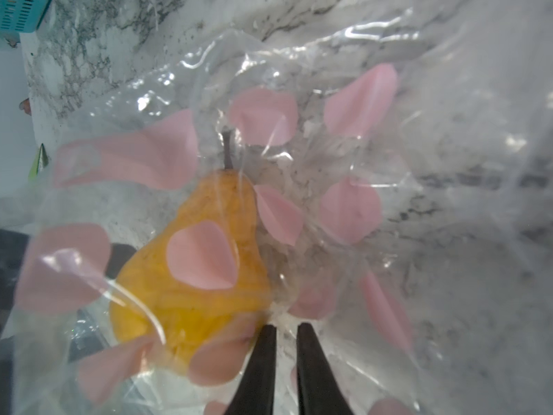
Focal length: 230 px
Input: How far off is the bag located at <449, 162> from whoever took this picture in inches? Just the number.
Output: 2.8
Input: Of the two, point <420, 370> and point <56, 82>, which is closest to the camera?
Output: point <420, 370>
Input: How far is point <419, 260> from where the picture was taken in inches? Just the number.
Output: 3.2
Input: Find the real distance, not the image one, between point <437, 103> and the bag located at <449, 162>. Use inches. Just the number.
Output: 0.7
